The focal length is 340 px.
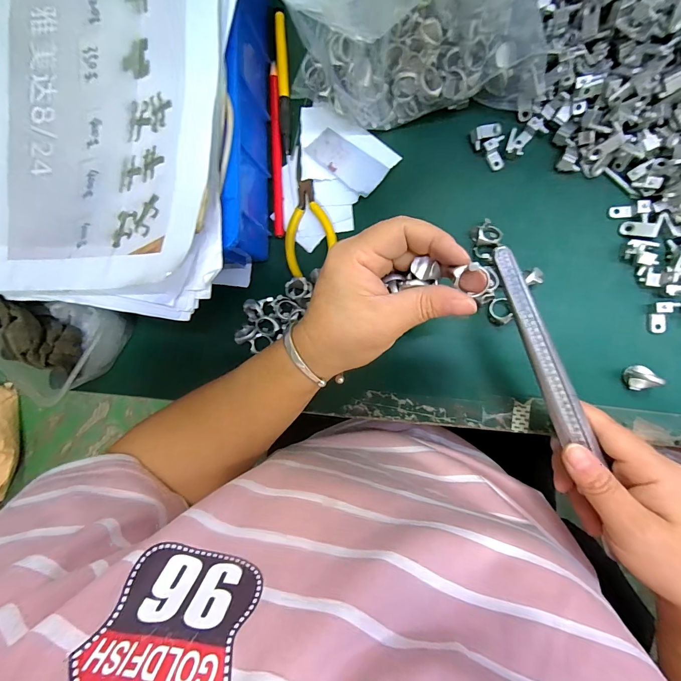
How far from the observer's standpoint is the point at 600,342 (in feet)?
0.908

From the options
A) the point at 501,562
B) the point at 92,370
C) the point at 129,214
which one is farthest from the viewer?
the point at 92,370

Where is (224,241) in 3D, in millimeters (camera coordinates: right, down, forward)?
(-82, -70, 241)

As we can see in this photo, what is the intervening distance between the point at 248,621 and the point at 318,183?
313mm

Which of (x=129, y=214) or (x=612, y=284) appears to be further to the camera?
(x=612, y=284)

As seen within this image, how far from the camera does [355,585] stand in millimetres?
160

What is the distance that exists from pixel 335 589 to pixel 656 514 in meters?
0.192

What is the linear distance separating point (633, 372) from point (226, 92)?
0.367 metres

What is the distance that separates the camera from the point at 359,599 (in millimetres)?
157

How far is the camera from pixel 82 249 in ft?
0.797

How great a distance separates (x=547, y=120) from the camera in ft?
0.907

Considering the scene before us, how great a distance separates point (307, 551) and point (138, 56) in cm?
34.1

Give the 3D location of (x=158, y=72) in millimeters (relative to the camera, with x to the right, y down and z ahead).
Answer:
(-128, -188, 240)

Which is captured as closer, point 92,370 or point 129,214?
point 129,214

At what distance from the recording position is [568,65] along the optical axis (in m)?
0.255

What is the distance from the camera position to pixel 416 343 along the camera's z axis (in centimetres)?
30.5

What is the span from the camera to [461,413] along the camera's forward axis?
29.6 centimetres

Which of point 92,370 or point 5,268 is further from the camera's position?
point 92,370

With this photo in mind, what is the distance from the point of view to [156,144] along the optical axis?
23.7 cm

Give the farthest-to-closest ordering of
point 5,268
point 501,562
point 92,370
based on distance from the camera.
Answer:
point 92,370 > point 5,268 > point 501,562

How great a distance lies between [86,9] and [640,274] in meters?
0.461

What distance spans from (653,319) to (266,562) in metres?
0.325

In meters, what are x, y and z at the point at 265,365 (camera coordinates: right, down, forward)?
(-0.050, 0.017, 0.227)
